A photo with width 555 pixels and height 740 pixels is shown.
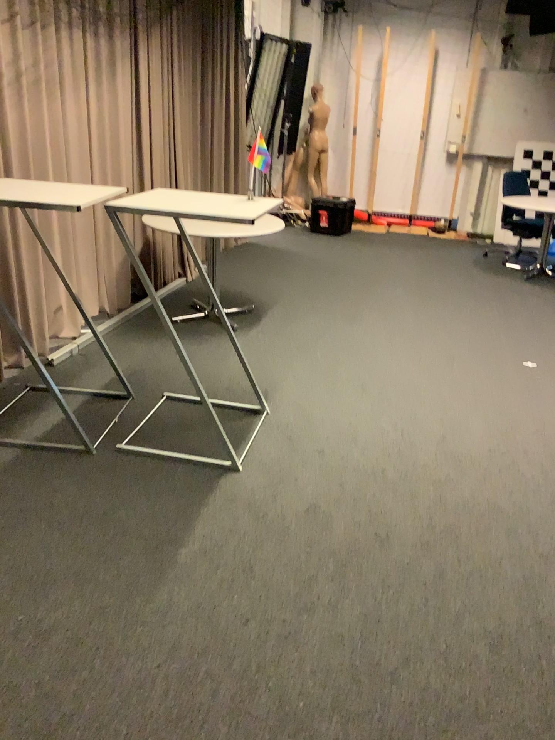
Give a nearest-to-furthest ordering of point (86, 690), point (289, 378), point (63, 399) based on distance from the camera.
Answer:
point (86, 690) → point (63, 399) → point (289, 378)

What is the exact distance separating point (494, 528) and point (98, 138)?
3.27 m

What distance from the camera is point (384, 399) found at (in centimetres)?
346

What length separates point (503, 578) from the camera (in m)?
2.16

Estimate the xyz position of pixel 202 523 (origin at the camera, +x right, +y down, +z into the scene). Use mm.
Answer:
(-284, 618, 2354)

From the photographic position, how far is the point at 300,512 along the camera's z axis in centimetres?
246

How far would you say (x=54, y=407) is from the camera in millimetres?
3031

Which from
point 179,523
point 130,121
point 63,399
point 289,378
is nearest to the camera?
point 179,523

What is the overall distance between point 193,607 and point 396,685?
0.65 meters

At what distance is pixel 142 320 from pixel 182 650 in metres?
2.87

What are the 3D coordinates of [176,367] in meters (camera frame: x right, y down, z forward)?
(-0.60, 0.03, 3.70)

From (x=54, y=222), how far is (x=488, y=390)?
2802 millimetres

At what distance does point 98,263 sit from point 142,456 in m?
1.86

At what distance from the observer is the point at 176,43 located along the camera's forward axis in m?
4.69

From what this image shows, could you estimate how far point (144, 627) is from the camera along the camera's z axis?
6.13 feet

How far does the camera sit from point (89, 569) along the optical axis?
2.09m

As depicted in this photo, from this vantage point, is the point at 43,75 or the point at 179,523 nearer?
the point at 179,523

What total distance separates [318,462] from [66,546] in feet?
3.73

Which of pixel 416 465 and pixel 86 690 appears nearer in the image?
pixel 86 690

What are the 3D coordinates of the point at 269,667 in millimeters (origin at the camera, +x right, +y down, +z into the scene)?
(-22, 876, 1760)

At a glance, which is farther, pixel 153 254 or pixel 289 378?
pixel 153 254

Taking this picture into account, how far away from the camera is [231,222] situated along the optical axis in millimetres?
3971

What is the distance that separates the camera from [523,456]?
296cm
